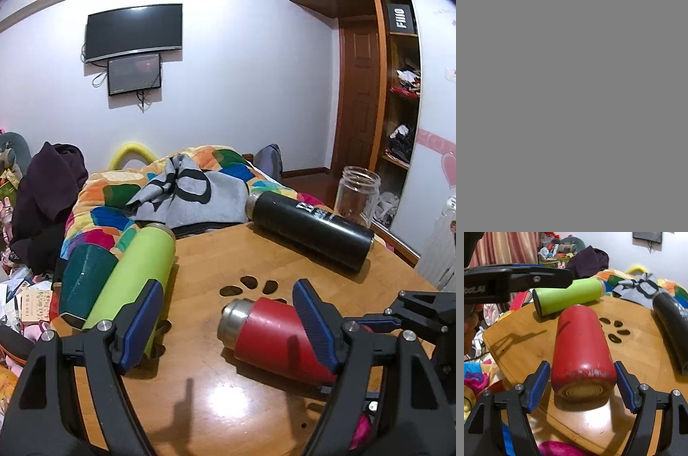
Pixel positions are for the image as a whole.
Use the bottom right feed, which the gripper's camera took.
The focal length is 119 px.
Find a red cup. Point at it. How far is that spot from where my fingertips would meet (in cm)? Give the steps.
Where the fingertips would meet: at (581, 366), depth ≈ 12.9 cm
Red cup: at (583, 348), depth ≈ 10.0 cm
Forward = object depth − fingertip depth = 10.0 − 12.9 = -2.9 cm
Right of the fingertips ≈ 0.1 cm
Down from the fingertips ≈ -2.4 cm
Total distance = √(forward² + right² + down²) = √((-2.9)² + 0.1² + (-2.4)²) = 3.8 cm
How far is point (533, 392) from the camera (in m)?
0.070
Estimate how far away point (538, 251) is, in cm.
161.3
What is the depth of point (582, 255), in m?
0.859
